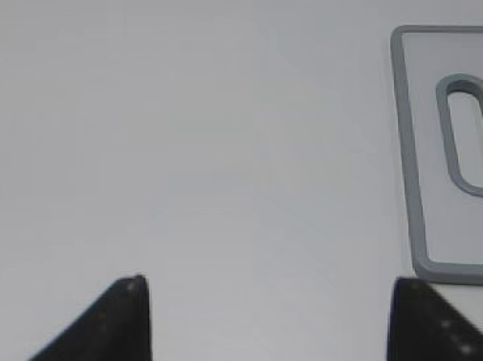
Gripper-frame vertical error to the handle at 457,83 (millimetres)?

down: 44 mm

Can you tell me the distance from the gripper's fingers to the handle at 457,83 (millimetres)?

around 393 mm

